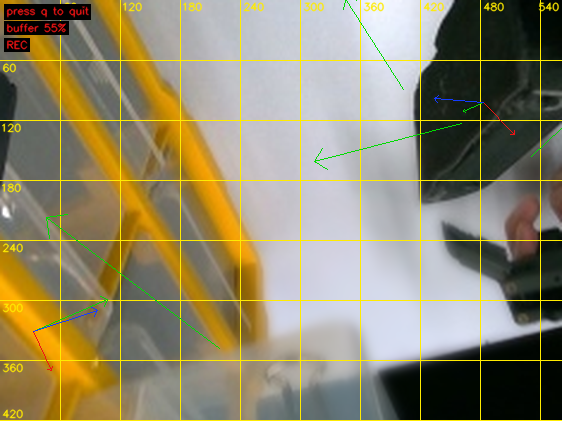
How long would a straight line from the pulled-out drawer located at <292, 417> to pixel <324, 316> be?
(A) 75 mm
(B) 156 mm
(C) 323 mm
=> (C) 323 mm
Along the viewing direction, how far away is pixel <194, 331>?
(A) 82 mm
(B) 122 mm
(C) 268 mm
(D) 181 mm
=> (C) 268 mm
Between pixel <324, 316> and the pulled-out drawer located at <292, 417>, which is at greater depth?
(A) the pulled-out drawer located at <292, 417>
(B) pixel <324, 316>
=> (B) pixel <324, 316>
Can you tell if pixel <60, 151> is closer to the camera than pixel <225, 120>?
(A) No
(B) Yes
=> (B) Yes
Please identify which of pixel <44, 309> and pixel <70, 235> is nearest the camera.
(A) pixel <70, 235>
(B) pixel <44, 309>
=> (B) pixel <44, 309>
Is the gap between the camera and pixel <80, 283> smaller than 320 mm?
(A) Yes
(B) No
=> (A) Yes
